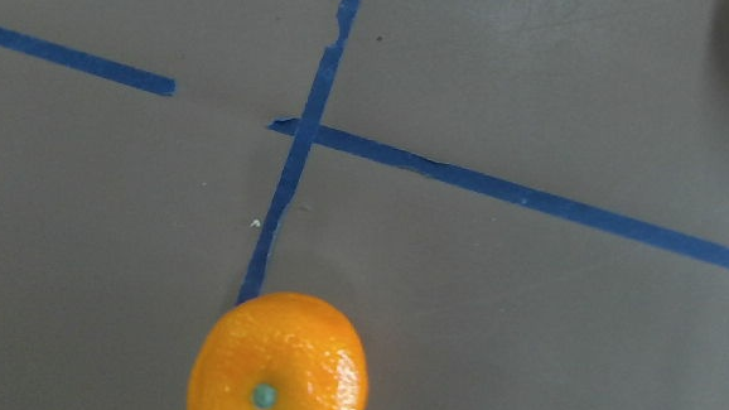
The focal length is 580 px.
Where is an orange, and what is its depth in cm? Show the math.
Position in the image: (278, 377)
Opposite edges: (193, 368), (365, 368)
Size in pixels = 365 - 193 = 172 px
Actual size ≈ 6.8 cm
Depth = focal length · actual size / size in pixels = 580 · 6.8 / 172 = 22.9 cm
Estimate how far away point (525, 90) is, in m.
0.295
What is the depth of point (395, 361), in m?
0.273
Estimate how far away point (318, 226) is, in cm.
28.5
